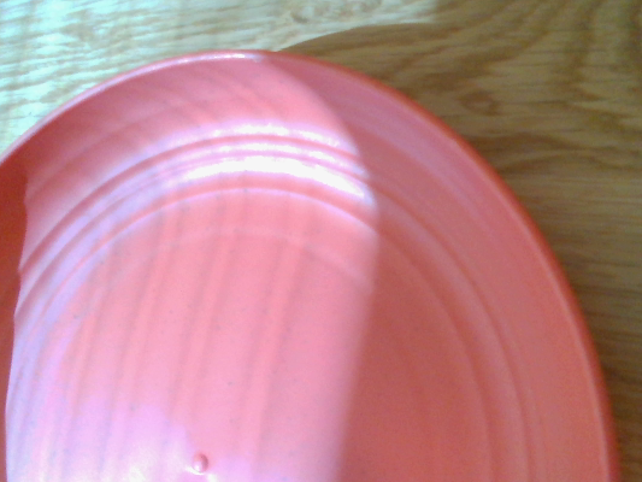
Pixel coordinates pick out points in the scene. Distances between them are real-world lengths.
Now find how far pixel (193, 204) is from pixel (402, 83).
Somewhere around 7.6 cm.
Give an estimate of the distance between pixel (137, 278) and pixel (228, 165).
Somewhere around 4.9 cm.
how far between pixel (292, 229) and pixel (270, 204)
Close to 1.1 cm.
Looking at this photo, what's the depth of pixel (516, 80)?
Looks like 20.5 cm.
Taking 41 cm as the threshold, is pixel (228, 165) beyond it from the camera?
No
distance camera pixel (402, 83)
The camera is 22.0 cm from pixel (402, 83).
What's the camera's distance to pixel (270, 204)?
Pixel (270, 204) sits about 22.2 cm away.
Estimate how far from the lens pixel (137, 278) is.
23.9 cm.
